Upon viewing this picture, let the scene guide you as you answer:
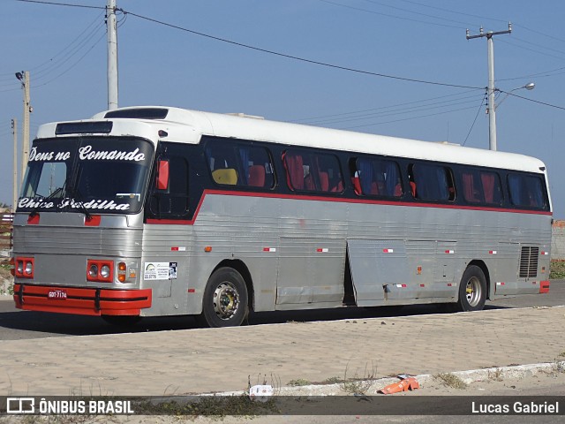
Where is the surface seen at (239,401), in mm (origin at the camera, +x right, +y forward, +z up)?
(-376, 8945, -1662)

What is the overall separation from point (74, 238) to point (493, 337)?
20.7 ft

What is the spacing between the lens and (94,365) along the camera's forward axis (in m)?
10.7

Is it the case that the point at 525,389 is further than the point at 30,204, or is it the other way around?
the point at 30,204

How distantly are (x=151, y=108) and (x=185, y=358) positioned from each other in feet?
19.2

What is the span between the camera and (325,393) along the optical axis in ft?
32.3

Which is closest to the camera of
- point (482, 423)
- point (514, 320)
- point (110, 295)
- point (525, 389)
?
point (482, 423)

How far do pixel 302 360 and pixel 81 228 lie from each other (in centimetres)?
472

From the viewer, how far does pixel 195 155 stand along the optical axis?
15.7 m

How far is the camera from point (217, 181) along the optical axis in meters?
16.1

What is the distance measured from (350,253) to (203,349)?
700cm

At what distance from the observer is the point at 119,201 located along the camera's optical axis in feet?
48.3

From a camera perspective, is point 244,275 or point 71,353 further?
point 244,275

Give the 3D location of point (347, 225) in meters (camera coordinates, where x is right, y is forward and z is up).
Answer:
(1.20, 18.80, -0.25)

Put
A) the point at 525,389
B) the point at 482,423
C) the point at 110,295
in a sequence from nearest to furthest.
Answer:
the point at 482,423 < the point at 525,389 < the point at 110,295

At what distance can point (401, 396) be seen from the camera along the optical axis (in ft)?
33.4

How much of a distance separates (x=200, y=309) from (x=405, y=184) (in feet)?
20.3

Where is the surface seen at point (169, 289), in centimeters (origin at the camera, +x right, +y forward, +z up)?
(-169, 1529, -116)

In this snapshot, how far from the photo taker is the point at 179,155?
15445 millimetres

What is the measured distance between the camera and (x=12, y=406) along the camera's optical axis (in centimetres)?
818

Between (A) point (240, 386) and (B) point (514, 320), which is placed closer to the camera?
(A) point (240, 386)

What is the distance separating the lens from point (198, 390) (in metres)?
9.39

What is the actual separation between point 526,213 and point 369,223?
5.79 metres
